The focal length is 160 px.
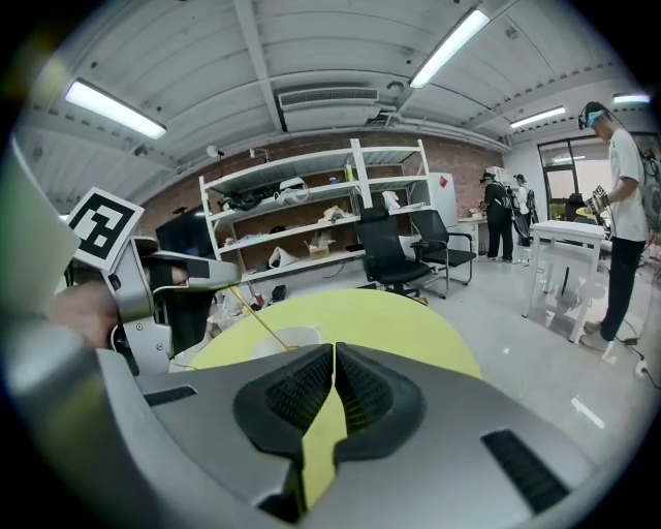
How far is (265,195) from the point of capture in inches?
69.43

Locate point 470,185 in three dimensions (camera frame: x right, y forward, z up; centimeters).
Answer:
(354.2, 302.0, 210.1)

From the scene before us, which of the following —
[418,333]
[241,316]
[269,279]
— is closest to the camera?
[418,333]

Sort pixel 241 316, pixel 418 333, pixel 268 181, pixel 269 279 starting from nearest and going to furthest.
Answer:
pixel 418 333
pixel 241 316
pixel 268 181
pixel 269 279

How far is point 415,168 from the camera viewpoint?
268.9 cm

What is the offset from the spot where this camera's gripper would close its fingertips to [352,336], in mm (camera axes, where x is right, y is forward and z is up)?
(52, 247, -113)

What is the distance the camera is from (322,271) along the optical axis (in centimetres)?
281.4

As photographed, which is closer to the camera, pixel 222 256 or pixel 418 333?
pixel 418 333

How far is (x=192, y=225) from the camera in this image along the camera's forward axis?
1886 mm

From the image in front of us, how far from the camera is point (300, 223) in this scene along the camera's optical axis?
101.68 inches

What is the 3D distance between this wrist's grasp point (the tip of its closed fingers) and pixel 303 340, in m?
0.17

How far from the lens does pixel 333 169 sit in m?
2.41

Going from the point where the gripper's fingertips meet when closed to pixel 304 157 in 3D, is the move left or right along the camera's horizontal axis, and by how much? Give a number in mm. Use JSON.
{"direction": "left", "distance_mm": 373}

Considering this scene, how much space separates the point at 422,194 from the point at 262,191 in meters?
2.45

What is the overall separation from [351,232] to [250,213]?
168.9 cm

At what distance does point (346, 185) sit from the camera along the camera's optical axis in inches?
73.72

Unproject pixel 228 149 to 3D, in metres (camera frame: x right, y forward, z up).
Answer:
(-1.803, 2.020, 2.015)

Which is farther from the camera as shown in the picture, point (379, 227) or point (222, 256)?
point (222, 256)

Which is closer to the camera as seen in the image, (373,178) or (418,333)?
(418,333)

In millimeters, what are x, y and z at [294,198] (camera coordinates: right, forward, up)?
(-471, 1785, 820)

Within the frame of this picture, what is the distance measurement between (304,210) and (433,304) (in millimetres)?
2371

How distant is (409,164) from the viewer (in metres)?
2.66

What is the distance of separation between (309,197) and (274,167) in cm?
63.0

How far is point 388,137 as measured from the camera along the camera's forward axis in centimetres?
251.2

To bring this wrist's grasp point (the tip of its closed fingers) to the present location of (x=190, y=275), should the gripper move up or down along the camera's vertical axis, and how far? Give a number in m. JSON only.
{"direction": "up", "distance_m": 0.045}

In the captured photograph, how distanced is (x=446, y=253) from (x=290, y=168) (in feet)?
7.51

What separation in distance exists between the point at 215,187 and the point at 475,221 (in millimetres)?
4614
